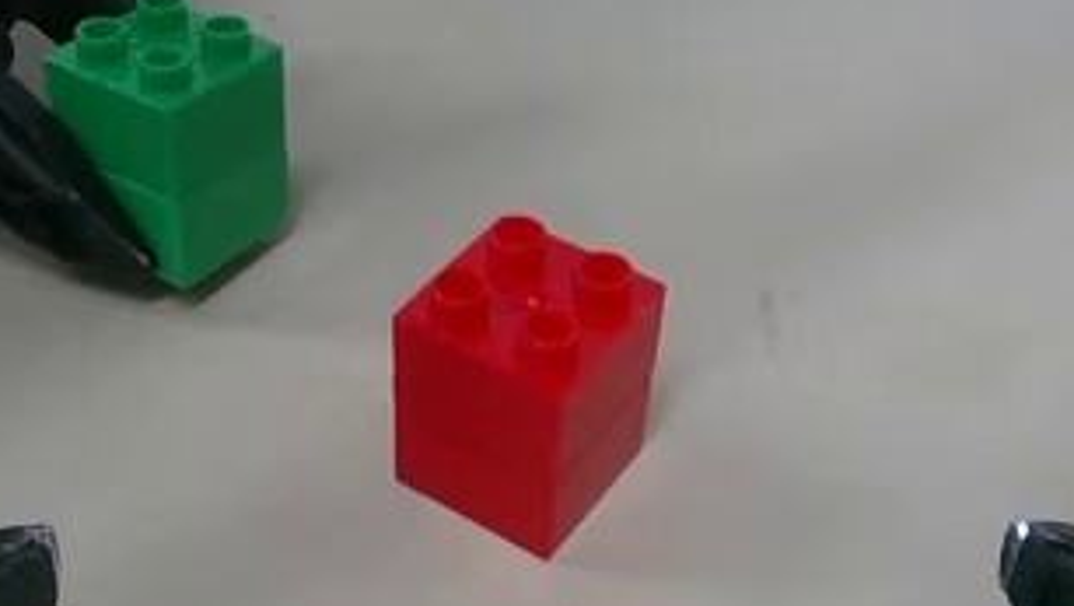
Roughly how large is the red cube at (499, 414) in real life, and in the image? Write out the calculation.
Real span ≈ 4.5 cm
Opposite edges: (450, 506), (588, 250)
Span in the image = sqrt((588 - 450)^2 + (506 - 250)^2) = 291 px
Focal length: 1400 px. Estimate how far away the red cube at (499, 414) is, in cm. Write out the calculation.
Depth = focal length * real span / span in the image = 1400 * 4.5 / 291 = 21.6 cm
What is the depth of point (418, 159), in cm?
28.7
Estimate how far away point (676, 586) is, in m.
0.211
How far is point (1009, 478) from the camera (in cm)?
22.4
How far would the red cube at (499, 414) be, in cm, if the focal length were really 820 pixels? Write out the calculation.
Depth = focal length * real span / span in the image = 820 * 4.5 / 291 = 12.7 cm
